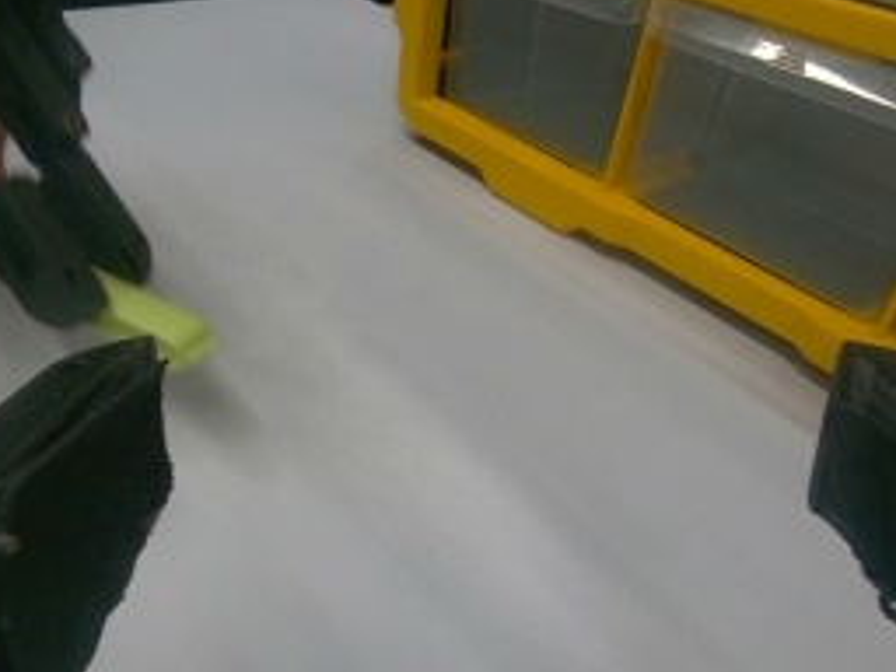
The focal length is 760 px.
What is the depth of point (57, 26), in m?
0.213
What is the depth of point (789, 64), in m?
0.245
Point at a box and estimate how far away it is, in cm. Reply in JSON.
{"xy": [803, 152], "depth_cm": 26.1}
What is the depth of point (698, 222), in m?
0.303
